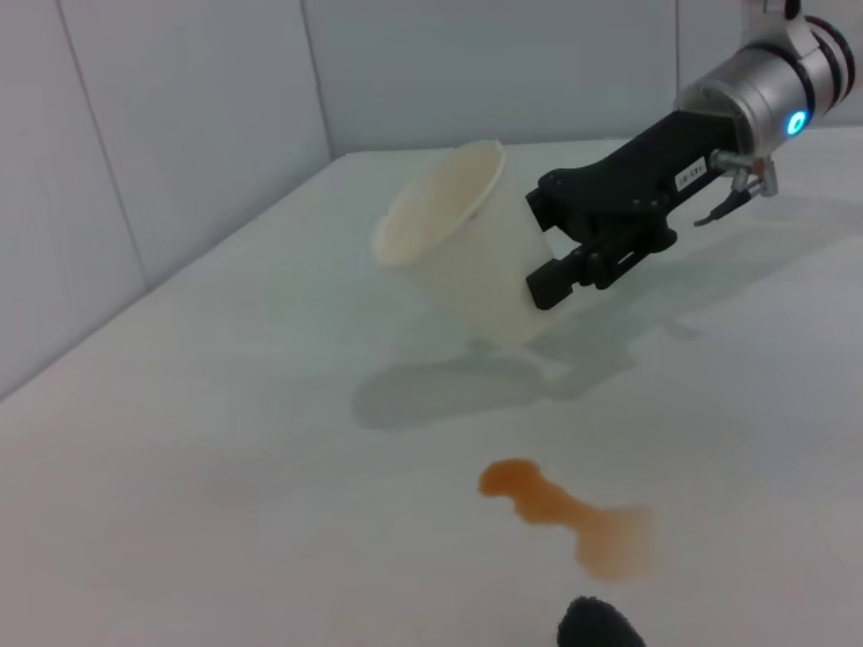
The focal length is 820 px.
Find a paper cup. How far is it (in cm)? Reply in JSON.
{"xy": [465, 248], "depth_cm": 38.0}
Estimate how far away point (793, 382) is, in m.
0.42
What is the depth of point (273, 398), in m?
0.46
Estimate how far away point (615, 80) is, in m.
0.82
